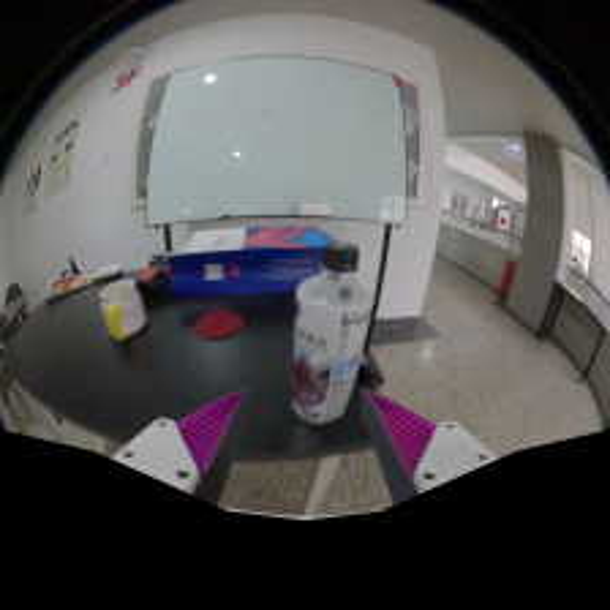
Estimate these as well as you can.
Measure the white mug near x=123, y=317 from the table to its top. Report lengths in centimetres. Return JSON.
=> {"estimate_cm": 8.2}
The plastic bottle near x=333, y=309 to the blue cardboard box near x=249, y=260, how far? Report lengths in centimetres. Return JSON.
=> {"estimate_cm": 37.8}
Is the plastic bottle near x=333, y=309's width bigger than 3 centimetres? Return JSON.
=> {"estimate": true}
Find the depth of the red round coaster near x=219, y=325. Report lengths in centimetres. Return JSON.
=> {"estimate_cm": 41.0}
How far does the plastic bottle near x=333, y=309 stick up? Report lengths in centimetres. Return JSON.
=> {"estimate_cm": 18.8}
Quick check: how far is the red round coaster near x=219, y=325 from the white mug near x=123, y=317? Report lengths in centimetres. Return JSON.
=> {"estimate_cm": 18.5}
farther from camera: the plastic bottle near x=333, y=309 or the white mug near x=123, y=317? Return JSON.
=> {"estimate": "white mug"}
